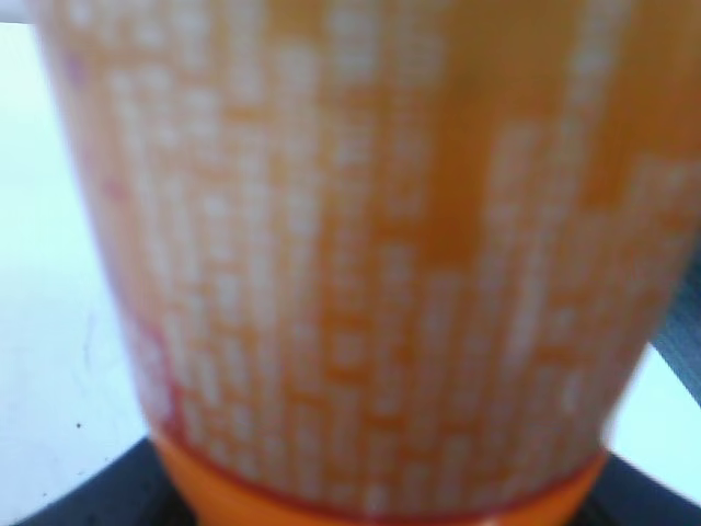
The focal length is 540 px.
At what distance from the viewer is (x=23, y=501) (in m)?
0.14

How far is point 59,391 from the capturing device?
0.557ft

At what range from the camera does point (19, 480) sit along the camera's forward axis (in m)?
0.15

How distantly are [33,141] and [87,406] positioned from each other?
0.580ft

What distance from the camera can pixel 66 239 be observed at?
225 mm

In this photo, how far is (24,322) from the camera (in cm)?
19.1

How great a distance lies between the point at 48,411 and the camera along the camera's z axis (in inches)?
6.47

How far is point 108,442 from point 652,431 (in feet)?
0.55

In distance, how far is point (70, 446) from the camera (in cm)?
15.6

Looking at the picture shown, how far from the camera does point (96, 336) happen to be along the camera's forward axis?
18.6 cm

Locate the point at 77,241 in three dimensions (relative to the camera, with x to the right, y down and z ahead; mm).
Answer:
(-113, -1, 224)

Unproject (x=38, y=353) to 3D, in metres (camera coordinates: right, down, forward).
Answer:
(-0.104, 0.036, 0.181)

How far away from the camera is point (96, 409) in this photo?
16.5cm

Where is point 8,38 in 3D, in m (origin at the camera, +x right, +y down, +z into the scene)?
(-0.249, -0.150, 0.395)
